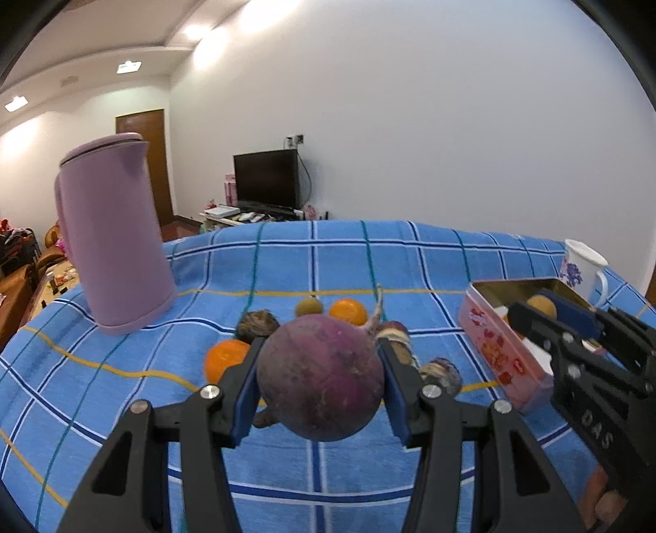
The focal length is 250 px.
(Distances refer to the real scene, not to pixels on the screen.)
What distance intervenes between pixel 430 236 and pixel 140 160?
41.2cm

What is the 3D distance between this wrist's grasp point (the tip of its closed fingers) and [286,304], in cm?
17.3

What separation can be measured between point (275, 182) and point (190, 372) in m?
1.803

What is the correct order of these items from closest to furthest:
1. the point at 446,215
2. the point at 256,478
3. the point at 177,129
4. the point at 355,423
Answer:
the point at 355,423, the point at 256,478, the point at 446,215, the point at 177,129

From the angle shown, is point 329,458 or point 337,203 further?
point 337,203

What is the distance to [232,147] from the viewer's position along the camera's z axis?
7.109ft

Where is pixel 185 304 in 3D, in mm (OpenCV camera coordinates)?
(-175, 31, 289)

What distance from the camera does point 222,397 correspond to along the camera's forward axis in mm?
74

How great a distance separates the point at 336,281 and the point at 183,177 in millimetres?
3872

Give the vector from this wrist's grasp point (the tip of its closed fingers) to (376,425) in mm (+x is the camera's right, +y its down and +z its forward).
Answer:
(40, 71, 27)

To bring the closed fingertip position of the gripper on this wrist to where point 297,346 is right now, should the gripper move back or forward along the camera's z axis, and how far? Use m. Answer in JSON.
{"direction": "back", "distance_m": 0.048}

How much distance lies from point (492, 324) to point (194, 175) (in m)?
3.589

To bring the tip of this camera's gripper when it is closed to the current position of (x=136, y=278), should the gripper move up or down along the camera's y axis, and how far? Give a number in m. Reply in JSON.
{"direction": "up", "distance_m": 0.038}

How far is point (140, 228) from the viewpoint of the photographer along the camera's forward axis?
0.232 metres

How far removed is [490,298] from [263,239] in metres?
0.321

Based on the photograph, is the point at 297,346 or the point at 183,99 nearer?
the point at 297,346

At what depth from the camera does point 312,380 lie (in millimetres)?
74

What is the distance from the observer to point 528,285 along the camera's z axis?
25.8 cm

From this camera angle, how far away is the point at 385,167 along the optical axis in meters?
1.336

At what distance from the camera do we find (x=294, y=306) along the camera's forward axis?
0.968 feet

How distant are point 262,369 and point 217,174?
2.966 m

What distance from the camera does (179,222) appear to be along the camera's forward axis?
3.711m

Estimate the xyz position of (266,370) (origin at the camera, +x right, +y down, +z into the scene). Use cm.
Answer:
(-1.9, 3.2, 8.3)

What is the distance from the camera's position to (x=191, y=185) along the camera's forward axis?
3.048m

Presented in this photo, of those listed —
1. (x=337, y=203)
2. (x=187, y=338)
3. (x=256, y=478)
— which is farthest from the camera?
(x=337, y=203)

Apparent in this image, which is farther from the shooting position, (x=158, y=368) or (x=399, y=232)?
(x=399, y=232)

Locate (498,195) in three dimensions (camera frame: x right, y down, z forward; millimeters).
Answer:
(890, -428, 979)
